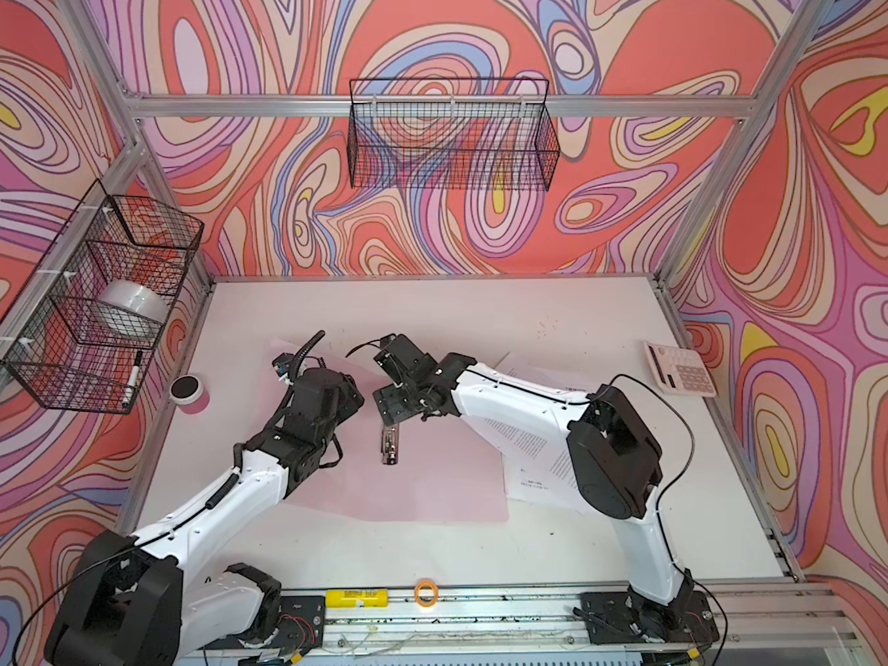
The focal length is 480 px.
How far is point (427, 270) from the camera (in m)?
1.266
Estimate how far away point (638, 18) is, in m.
0.845
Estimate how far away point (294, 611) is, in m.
0.747
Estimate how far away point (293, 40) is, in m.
0.862
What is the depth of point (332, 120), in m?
0.976
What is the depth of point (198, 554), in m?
0.463
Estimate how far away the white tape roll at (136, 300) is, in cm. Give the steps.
Endpoints: (101, 289), (170, 312)
Actual size ~ 11.6 cm
Size in pixels = sqrt((170 - 101)**2 + (312 - 289)**2) = 73 px
Depth = focal length * actual size / size in pixels = 480 * 11.6 / 73 = 76.3 cm
